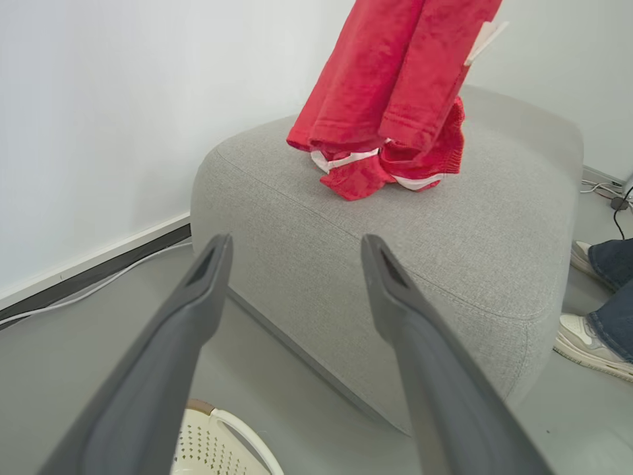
**Question:** More than 230 millimeters between the camera and pixel (479, 293)? Yes or no?
**Answer:** Yes.

**Question:** Give the depth of pixel (423, 255) relative to the camera.
**Answer:** ~362 millimeters.

**Question:** At what distance from the camera does pixel (628, 101) appear?
**Answer:** ~1253 millimeters.

**Question:** What's the difference between how far pixel (66, 301) is and how far pixel (94, 51) is from the camera?
**Answer:** ~133 millimeters.

**Question:** Give me the range from the camera to pixel (279, 452).
**Answer:** ~445 millimeters.

**Question:** What's the depth to pixel (88, 131)?
**Answer:** ~447 millimeters.

